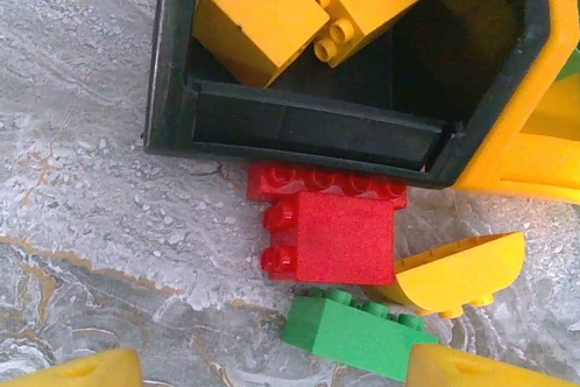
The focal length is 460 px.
With a horizontal ruler's zero at the left edge of the photo, which has the larger reading, the curved yellow brick near (452,275) or the green lego near (354,333)?
the curved yellow brick

Which side of the curved yellow brick near (452,275), left or right in the camera view, faces away from the green lego near (354,333)?
right

